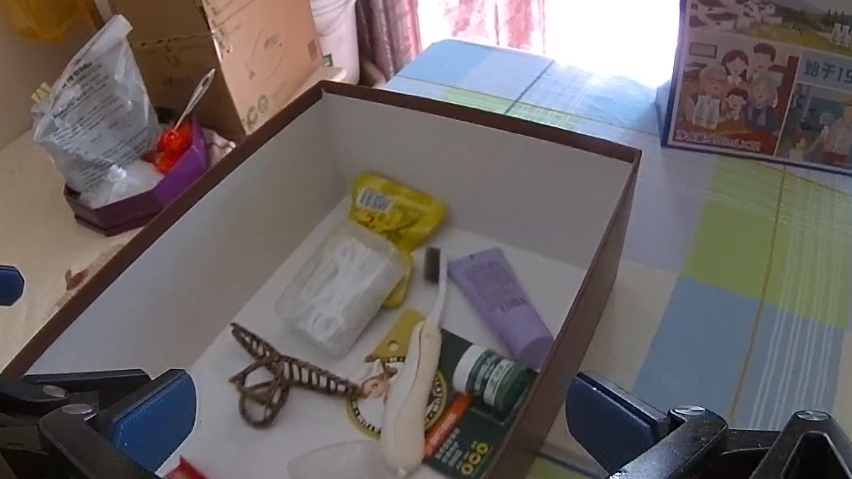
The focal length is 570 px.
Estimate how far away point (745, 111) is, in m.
0.423
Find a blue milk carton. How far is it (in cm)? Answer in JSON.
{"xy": [793, 19], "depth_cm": 34.5}
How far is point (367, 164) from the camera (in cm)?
45.4
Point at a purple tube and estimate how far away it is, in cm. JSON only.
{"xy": [497, 295], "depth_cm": 37.6}
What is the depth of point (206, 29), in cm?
102.0
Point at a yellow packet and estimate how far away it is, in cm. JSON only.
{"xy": [398, 203], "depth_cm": 44.3}
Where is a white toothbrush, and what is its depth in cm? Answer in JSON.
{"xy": [417, 389], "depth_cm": 34.3}
